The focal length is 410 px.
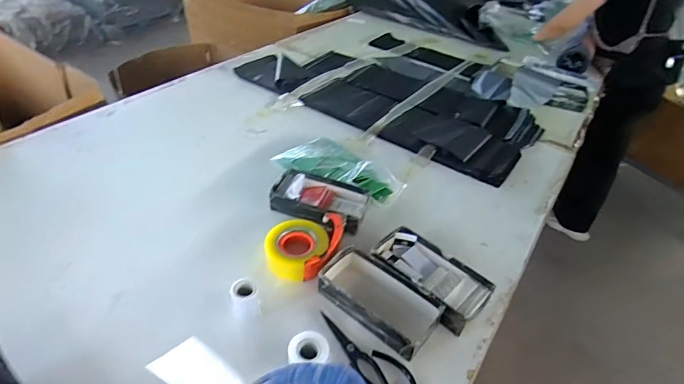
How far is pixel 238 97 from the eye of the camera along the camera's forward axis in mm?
1229

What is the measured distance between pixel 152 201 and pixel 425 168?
65.7cm

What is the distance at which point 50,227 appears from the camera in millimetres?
870

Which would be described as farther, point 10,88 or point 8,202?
point 10,88

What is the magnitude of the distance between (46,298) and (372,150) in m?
0.773

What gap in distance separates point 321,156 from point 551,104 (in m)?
0.766

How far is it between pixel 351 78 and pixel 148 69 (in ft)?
3.637

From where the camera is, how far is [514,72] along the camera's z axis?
1.254 metres

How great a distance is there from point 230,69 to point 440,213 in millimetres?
814

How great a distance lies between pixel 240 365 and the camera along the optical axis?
0.638 meters

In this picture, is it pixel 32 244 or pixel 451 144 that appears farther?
pixel 451 144

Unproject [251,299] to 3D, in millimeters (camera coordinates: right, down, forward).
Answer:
(-152, 182, 695)

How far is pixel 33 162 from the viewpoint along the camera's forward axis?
3.274 ft

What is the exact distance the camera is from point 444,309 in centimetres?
71.8

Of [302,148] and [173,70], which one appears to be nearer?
[302,148]

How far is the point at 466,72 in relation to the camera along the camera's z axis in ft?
4.665

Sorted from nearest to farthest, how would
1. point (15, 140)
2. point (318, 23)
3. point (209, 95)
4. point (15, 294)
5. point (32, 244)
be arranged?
point (15, 294) → point (32, 244) → point (15, 140) → point (209, 95) → point (318, 23)

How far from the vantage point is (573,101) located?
1.245 metres

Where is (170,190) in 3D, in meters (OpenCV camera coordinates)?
(-0.399, -0.004, 0.959)

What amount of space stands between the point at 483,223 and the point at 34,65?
5.310 ft

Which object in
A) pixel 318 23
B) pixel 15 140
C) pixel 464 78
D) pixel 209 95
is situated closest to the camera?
pixel 15 140

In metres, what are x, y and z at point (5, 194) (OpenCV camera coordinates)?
(-0.754, 0.006, 0.924)

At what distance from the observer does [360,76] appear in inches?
52.20
